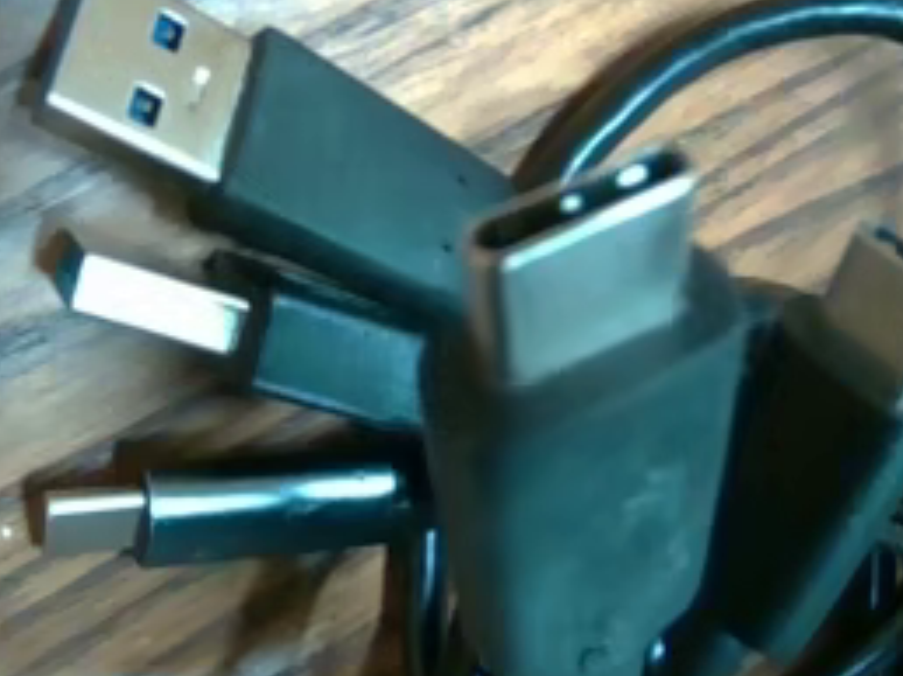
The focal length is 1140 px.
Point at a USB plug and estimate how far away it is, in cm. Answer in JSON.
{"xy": [334, 187], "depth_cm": 8.9}
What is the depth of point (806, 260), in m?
0.128
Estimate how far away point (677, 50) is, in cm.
10.7
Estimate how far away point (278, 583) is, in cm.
10.7
